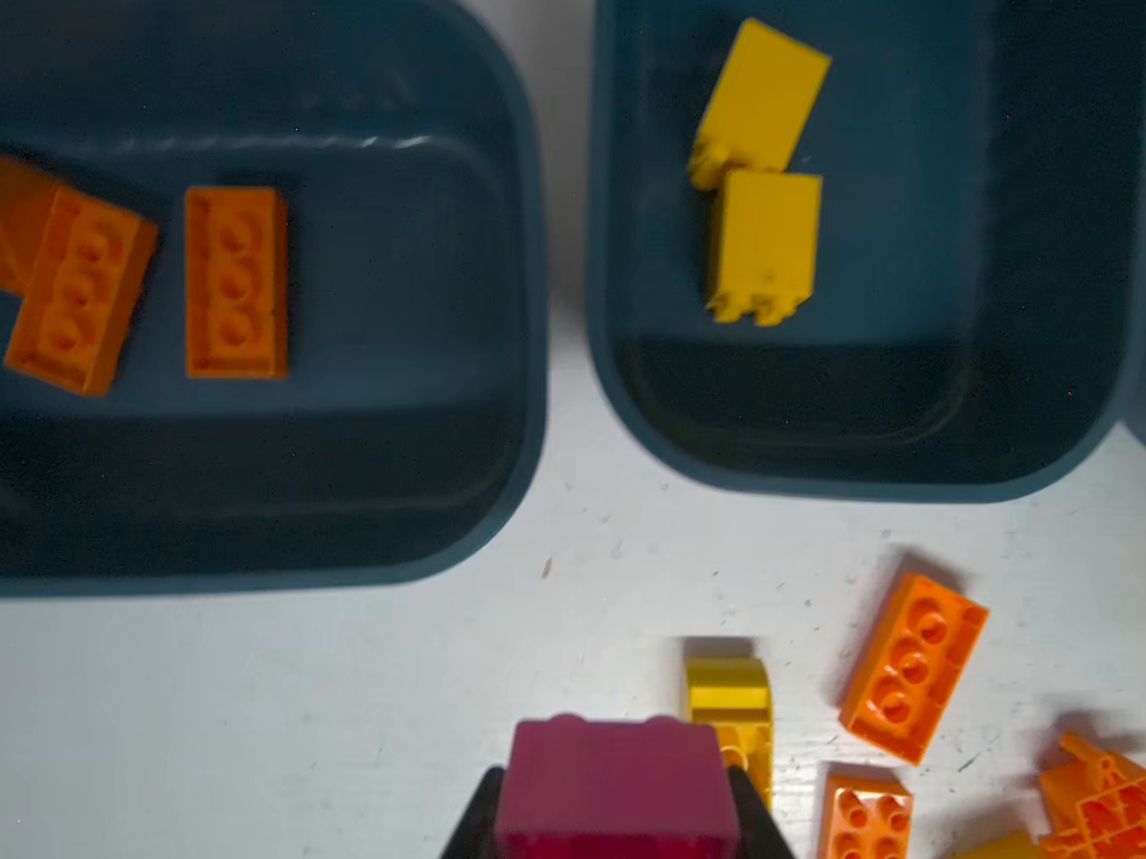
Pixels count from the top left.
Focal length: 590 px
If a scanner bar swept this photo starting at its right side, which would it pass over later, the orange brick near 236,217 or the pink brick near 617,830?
The orange brick.
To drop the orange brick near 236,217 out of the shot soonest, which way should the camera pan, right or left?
Right.
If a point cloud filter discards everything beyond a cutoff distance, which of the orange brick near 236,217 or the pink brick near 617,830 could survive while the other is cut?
The pink brick.
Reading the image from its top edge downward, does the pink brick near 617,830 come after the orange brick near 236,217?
Yes.
